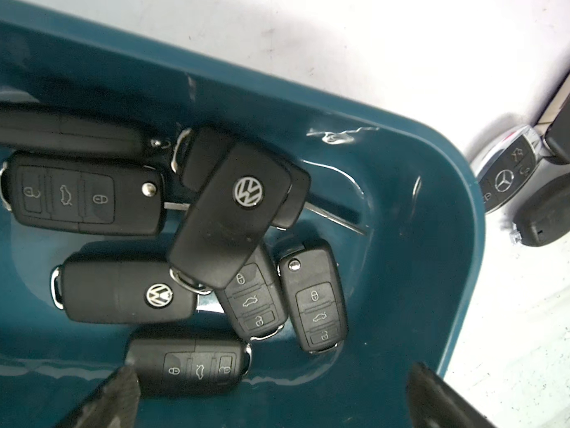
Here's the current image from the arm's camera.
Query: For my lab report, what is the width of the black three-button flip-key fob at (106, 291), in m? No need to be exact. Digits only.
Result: 0.03
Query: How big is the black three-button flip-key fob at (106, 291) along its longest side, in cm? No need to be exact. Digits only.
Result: 7
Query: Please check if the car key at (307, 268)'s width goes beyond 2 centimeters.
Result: yes
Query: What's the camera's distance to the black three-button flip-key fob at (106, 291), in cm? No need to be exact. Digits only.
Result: 13
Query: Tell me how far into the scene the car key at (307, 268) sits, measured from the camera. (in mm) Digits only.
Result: 149
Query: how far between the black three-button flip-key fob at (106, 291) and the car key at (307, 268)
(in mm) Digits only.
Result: 98
